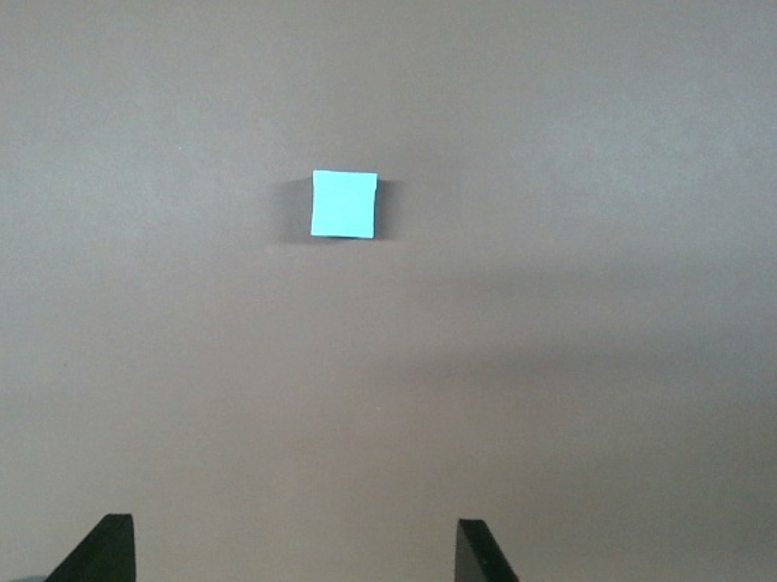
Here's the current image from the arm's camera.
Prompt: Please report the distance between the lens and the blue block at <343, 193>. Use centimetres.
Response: 55.3 cm

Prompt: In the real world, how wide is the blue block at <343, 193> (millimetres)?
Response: 61 mm

